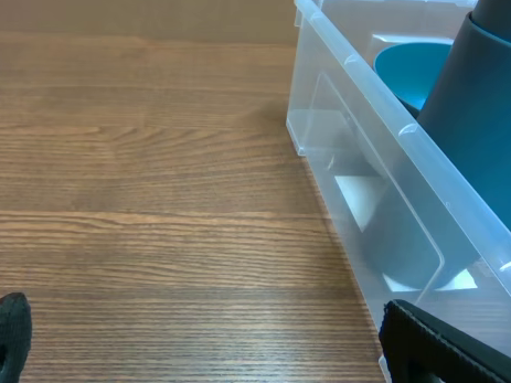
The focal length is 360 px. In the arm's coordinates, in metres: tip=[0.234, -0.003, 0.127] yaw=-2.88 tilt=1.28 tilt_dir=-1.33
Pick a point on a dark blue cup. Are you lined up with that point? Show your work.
Dark blue cup: pixel (506, 107)
Going straight down, the gripper lands: below the image
Offset right in the image ≈ 0.139 m
Offset up in the image ≈ 0.101 m
Image right, in the arm's axes = (cos(yaw), sin(yaw)) = (cos(-2.88), sin(-2.88)) = (-0.966, -0.259)
Image up, in the arm's axes = (-sin(yaw), cos(yaw)) = (0.259, -0.966)
Move = offset right × image right + offset up × image up = 0.139 × (-0.966, -0.259) + 0.101 × (0.259, -0.966) = (-0.108, -0.134) m
Goal = tip + move = (0.234, -0.003) + (-0.108, -0.134) = (0.126, -0.137) m
Distance to move = √((-0.108)² + (-0.134)²) = 0.172 m
Lined up (within 0.02 m)? 0.172 ≥ 0.02, so no
